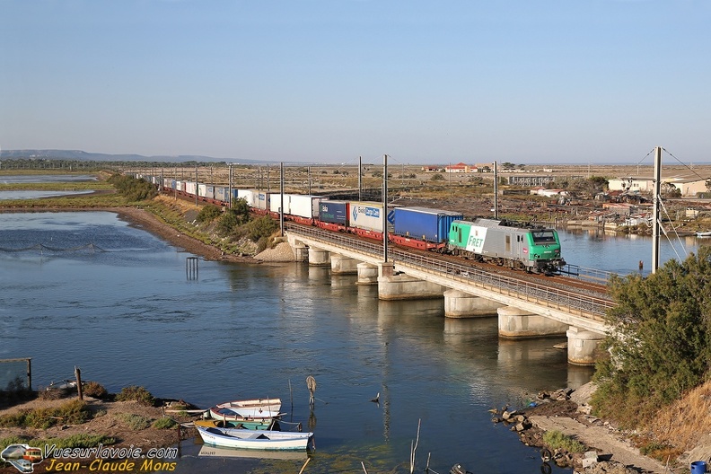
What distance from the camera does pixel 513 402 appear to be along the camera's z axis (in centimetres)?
3791

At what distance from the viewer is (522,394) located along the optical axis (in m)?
39.2

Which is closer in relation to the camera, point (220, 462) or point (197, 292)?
point (220, 462)

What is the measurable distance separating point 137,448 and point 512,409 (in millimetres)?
17161

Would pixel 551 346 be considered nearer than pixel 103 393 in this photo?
No

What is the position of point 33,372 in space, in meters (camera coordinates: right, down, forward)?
(-17.79, 7.47, 42.72)

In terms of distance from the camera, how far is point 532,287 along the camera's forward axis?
4834cm

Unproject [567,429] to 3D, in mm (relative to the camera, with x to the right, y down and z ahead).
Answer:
(8931, 8100, 32500)

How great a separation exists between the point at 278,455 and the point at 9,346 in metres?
24.5

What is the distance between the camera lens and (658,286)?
108 feet

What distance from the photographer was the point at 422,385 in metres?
41.2

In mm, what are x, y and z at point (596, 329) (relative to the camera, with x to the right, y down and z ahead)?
(12704, 4897, 40719)

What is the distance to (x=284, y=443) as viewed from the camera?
103 ft

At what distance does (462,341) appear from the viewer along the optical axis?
5072 cm

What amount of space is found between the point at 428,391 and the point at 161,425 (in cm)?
1396

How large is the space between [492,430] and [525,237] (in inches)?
920

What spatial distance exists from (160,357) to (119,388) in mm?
6599

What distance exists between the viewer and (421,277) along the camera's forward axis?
6059 cm

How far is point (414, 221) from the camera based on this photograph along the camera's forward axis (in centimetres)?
7369

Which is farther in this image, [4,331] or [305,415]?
[4,331]

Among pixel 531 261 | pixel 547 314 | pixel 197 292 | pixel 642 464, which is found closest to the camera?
pixel 642 464

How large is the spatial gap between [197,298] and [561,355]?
109 feet

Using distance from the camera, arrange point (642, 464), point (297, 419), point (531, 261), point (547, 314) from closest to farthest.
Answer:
point (642, 464) < point (297, 419) < point (547, 314) < point (531, 261)
